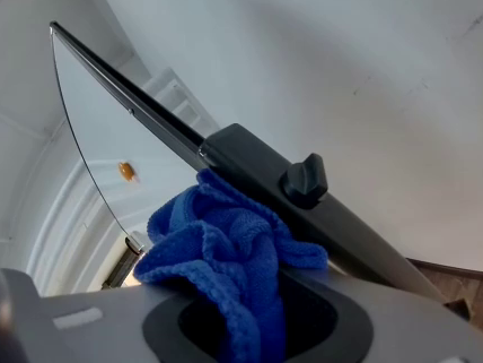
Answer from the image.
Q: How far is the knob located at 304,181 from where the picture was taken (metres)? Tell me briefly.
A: Roughly 0.099 m from the viewpoint.
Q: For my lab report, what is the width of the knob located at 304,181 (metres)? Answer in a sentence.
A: My estimate is 0.029 m.
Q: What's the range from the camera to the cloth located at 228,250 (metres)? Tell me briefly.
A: Close to 0.085 m.
